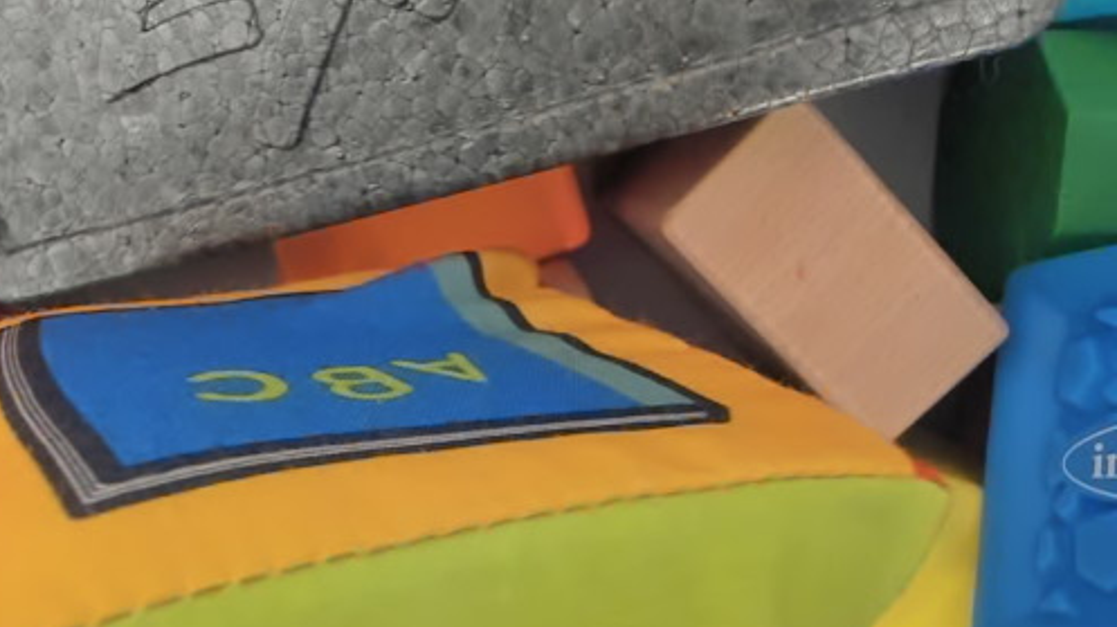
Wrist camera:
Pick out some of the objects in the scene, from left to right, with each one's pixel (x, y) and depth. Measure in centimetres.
orange block: [540, 216], 16.3 cm
wooden block: [776, 216], 14.4 cm
green block: [1028, 165], 15.6 cm

